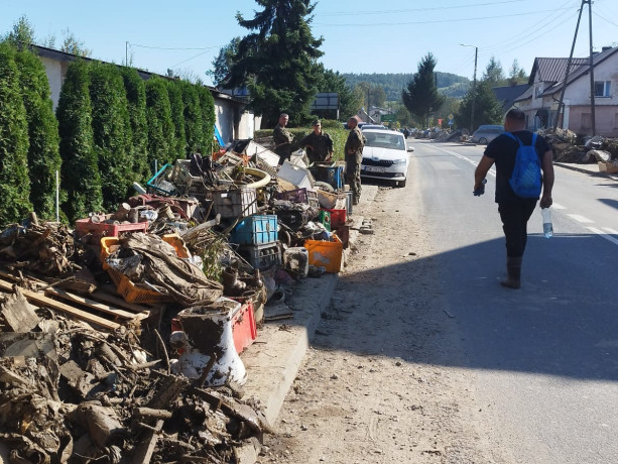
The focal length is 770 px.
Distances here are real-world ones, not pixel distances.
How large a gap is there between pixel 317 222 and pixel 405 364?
469 cm

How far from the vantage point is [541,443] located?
15.8 ft

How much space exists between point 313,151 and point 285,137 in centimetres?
101

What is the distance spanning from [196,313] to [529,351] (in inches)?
114

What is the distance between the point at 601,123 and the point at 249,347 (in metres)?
60.6

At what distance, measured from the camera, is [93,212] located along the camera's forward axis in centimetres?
1083

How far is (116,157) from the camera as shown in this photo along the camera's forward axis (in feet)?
38.5

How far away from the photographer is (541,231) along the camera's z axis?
1310cm

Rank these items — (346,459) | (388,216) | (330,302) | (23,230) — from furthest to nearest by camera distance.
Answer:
(388,216) > (330,302) > (23,230) > (346,459)

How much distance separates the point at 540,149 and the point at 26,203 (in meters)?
5.90

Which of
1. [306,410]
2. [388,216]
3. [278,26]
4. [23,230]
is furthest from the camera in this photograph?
[278,26]

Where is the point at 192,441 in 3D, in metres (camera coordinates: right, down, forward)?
(-0.67, 1.19, 4.36)

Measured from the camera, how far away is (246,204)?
9.62m

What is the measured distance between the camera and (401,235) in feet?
44.4

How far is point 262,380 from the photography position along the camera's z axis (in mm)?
5576

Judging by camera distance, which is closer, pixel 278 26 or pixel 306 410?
pixel 306 410

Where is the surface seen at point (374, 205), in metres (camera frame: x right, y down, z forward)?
(1.55, -0.63, 18.45)

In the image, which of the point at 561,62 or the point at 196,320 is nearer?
the point at 196,320

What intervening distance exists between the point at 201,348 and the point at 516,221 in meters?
4.69

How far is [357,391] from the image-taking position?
19.1 ft

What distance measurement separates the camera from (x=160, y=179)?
1275cm

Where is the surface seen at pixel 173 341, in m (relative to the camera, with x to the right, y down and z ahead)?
(-0.99, 0.80, 5.57)

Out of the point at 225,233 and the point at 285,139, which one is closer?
the point at 225,233
